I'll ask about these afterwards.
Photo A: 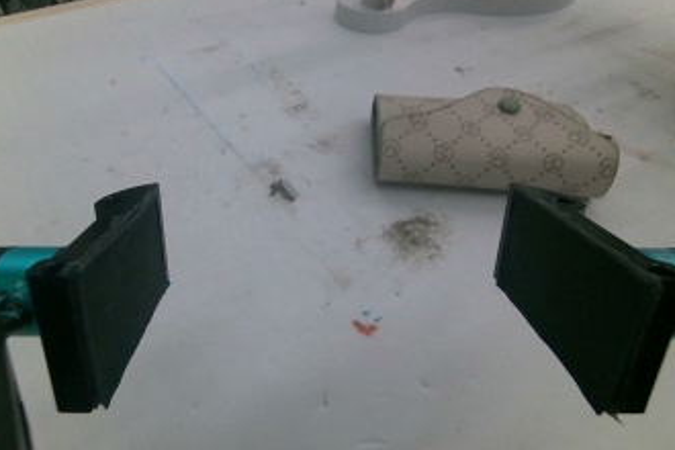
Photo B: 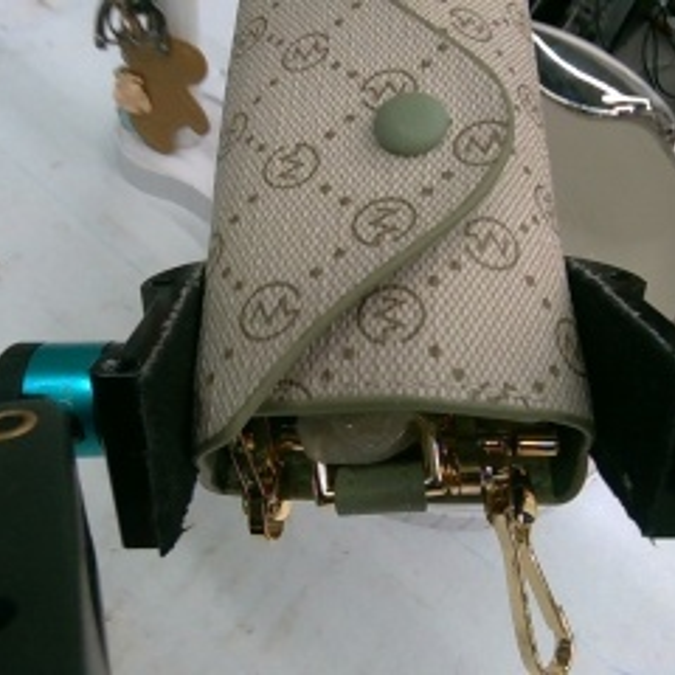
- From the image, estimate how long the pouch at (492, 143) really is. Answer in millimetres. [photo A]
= 110
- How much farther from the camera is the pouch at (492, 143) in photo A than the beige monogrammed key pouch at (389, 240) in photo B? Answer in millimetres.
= 113
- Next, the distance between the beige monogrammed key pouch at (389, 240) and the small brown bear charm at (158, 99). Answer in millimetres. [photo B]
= 191
